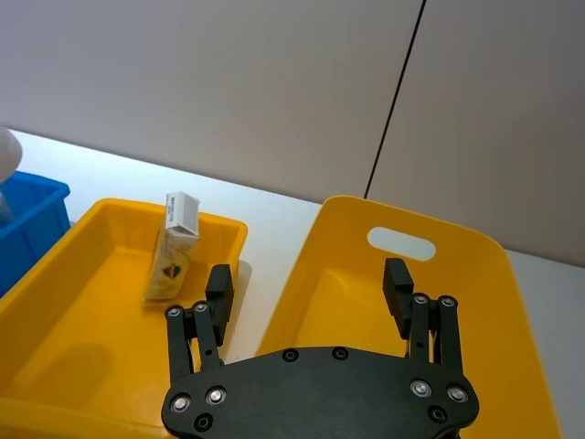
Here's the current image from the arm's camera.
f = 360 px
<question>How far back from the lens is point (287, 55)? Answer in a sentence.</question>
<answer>Looking through the camera, point (287, 55) is about 0.468 m away.</answer>
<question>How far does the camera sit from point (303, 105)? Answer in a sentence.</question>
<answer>In this image, the depth of point (303, 105) is roughly 0.506 m.</answer>
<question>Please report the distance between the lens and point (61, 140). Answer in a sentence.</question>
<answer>The distance between the lens and point (61, 140) is 0.624 m.</answer>
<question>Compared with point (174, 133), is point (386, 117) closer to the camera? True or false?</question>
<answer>True.</answer>
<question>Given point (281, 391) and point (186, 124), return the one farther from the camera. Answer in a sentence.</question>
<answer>Between point (281, 391) and point (186, 124), the greater distance from the camera belongs to point (186, 124).</answer>
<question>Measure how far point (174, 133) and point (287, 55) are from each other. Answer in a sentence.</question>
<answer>The straight-line distance between point (174, 133) and point (287, 55) is 0.227 m.</answer>
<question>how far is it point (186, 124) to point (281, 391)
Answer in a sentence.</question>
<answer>Measured point to point, point (186, 124) and point (281, 391) are 0.527 m apart.</answer>
